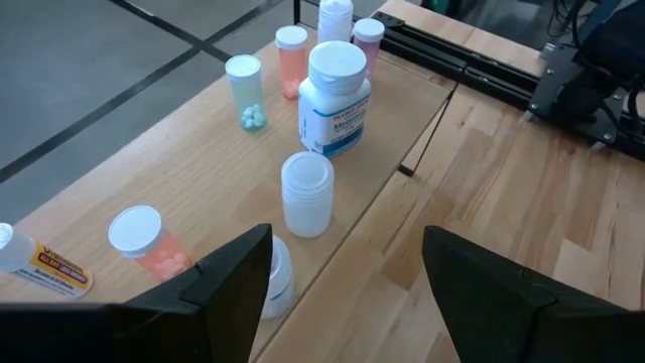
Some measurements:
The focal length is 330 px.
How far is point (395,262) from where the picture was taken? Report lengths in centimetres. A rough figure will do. 38 cm
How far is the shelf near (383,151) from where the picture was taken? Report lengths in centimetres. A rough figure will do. 28 cm
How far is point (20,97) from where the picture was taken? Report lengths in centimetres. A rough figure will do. 163 cm
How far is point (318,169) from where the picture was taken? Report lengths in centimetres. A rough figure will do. 20 cm
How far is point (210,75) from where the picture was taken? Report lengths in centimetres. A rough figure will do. 178 cm
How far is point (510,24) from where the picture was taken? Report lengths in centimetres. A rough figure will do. 191 cm
